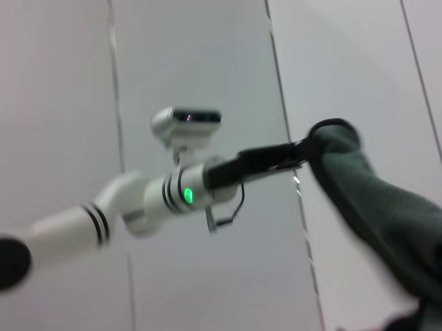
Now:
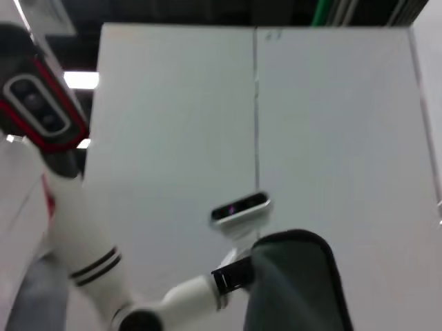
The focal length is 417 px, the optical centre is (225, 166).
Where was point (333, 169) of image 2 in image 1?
[193, 91]
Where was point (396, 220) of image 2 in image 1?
[250, 137]
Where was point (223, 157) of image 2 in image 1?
[76, 77]
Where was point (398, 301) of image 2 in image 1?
[254, 208]
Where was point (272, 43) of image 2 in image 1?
out of view
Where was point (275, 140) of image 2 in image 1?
[133, 60]
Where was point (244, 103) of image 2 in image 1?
[96, 19]
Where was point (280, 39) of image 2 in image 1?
out of view
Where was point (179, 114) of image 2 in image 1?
[19, 27]
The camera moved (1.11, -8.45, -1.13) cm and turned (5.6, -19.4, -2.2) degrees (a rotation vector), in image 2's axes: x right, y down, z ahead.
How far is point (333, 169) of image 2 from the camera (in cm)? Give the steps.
Match in image 1: (193, 91)
Lens distortion: small
With the camera's turn undone = (193, 91) rotated by (-5.6, 19.4, 2.2) degrees = (339, 133)
Shift in y = 133 - 169 = -36 px
Pixels from centre = 133 - 166 = -33 px
Depth = (focal length * move down - pixels from centre * move ahead) / shift = (417 * (-8.45) - (-33) * (-1.13)) / (-36) = (-3523.65 - 37.29) / (-36) = -3560.94 / (-36) = 98.9 cm
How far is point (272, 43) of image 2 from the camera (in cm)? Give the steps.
Match in image 1: out of view, so can't triangulate
Depth by eye ≈ 113.0 cm
